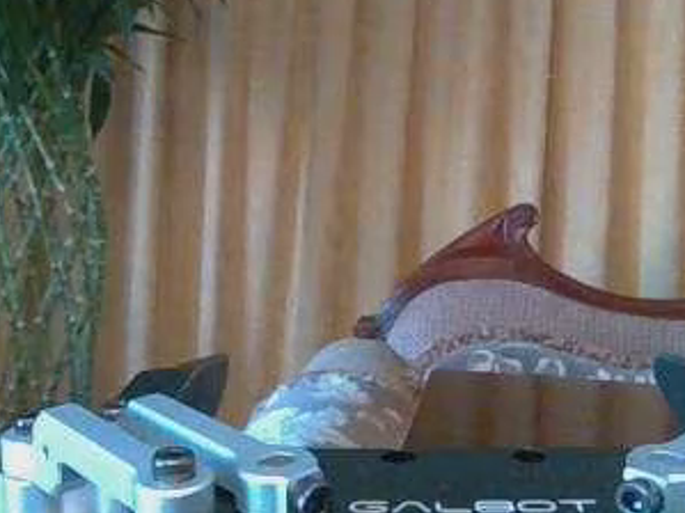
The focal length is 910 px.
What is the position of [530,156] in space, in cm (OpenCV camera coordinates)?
(50.4, -26.7, 237.4)

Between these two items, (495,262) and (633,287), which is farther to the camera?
(633,287)

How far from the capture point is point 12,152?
6.212 ft

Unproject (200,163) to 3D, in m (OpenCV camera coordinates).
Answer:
(-0.392, -0.262, 2.527)

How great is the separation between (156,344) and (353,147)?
77.5 centimetres

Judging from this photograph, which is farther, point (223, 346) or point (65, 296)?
point (223, 346)

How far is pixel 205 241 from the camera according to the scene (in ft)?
8.267

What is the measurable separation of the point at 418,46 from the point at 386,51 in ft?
0.291

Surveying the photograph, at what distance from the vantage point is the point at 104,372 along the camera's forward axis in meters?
2.594

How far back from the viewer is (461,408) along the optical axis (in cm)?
65.7

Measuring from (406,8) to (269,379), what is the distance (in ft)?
3.587

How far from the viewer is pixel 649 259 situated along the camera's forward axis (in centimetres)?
237.9

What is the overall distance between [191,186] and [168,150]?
12.2 cm

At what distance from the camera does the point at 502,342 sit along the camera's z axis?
1.670m

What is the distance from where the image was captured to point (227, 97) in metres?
2.503

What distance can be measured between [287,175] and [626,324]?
3.499 feet

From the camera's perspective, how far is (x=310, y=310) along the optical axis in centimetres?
255.8

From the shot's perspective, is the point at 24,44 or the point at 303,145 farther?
the point at 303,145

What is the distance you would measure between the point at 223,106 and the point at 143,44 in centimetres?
27.6

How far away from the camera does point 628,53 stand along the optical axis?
2.306 meters

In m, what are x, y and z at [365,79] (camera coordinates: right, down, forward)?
(0.065, -0.488, 2.437)
